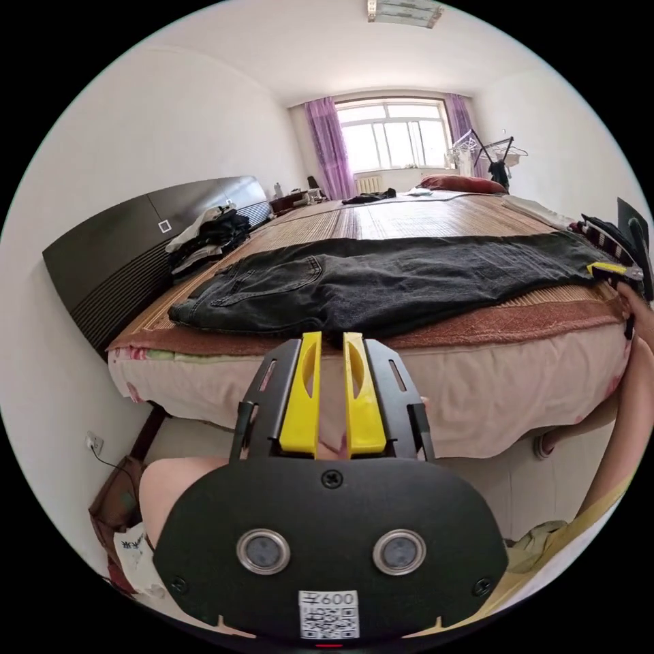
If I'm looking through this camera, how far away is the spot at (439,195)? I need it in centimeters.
About 136.5 centimeters.
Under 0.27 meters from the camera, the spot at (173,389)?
nope
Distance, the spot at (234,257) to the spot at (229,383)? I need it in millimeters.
approx 910 millimeters
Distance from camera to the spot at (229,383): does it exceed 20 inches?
nope
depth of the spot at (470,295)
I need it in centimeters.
It's about 29.8 centimeters away.
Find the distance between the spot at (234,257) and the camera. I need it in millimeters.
I'd estimate 1002 millimeters.
